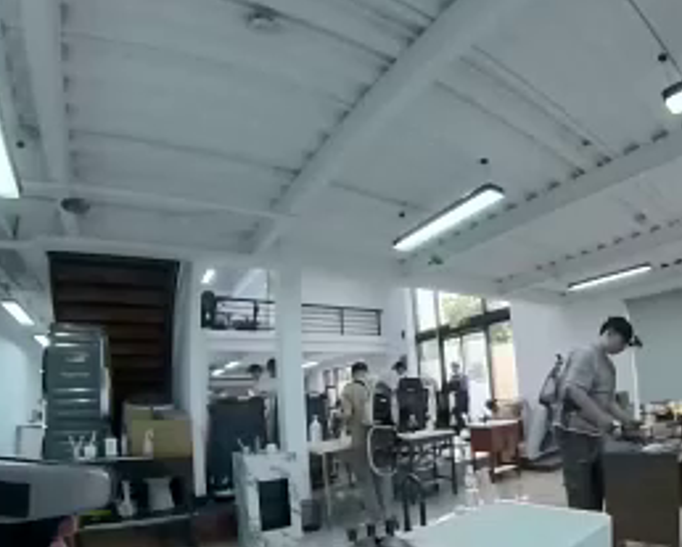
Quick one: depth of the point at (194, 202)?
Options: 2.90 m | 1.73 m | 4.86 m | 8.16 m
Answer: 2.90 m
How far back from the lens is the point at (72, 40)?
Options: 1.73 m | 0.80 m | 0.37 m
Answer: 1.73 m
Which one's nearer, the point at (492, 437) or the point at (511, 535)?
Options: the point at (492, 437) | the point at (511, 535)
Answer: the point at (511, 535)
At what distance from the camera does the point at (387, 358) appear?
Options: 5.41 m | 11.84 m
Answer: 5.41 m
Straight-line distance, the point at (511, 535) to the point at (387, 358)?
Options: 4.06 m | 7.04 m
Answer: 4.06 m
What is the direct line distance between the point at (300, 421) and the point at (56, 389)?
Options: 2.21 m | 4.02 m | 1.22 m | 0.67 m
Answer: 2.21 m
